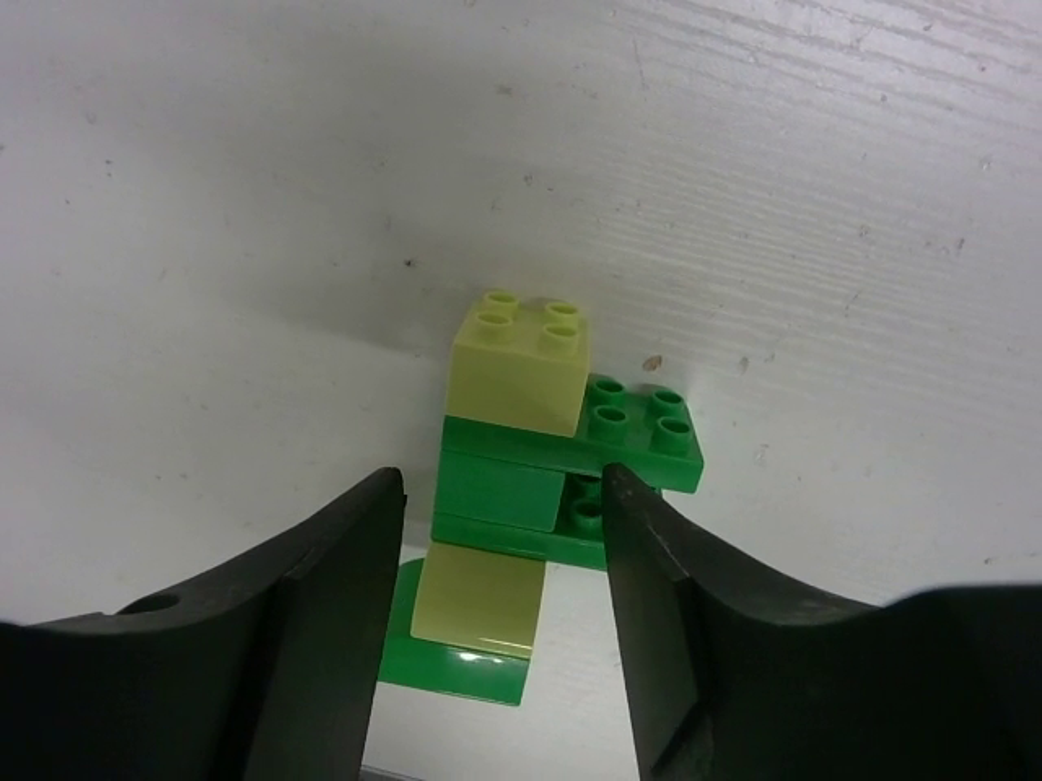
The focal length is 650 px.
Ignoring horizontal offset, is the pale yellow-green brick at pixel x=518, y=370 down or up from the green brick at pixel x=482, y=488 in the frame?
up
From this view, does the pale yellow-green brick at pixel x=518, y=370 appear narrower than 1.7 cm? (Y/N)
N
